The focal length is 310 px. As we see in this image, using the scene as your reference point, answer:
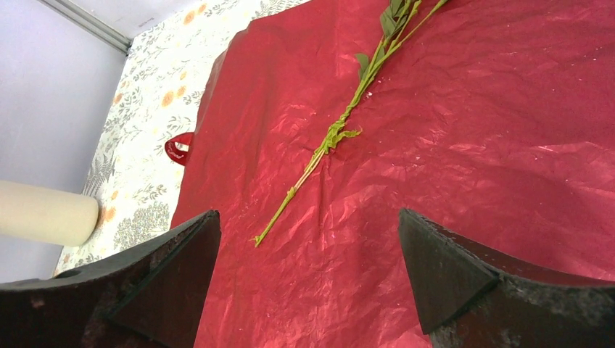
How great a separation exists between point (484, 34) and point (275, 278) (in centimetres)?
32.7

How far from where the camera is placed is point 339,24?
1.287 feet

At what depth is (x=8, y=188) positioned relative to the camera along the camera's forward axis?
50.0 cm

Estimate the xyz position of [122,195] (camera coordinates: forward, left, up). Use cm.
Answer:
(58.1, 35.0, -3.3)

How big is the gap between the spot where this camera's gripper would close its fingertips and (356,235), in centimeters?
16.8

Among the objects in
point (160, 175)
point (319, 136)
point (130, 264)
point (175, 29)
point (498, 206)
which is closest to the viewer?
point (130, 264)

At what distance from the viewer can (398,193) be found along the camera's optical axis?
296 millimetres

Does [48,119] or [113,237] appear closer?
[113,237]

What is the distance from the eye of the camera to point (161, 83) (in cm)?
64.0

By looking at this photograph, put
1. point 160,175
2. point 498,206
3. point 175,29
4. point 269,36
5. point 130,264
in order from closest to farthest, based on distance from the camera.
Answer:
point 130,264
point 498,206
point 269,36
point 160,175
point 175,29

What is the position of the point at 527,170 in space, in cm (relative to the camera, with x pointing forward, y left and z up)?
(24.7, -17.3, 0.6)

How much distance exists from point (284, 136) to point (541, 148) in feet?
0.85

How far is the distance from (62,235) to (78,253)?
0.06 m

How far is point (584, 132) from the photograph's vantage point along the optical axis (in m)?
0.23

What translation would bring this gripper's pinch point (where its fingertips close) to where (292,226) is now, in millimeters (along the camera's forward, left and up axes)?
(201, 19, -36)

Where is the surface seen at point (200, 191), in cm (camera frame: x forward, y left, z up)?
(45.6, 16.0, -2.1)

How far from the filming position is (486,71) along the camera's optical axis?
0.951ft

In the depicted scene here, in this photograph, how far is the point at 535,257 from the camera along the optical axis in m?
0.23

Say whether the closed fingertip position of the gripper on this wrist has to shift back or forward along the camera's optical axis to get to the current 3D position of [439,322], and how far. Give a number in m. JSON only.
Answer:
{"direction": "back", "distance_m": 0.048}

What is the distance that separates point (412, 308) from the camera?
0.26 m

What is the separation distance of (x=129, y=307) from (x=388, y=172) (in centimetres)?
26.5

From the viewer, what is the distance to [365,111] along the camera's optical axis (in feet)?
1.14

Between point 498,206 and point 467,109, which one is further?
point 467,109

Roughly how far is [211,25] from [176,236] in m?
0.61

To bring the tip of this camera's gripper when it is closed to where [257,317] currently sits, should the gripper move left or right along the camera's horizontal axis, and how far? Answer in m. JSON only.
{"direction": "left", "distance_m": 0.056}

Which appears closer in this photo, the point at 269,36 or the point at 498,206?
the point at 498,206

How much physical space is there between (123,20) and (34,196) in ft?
1.64
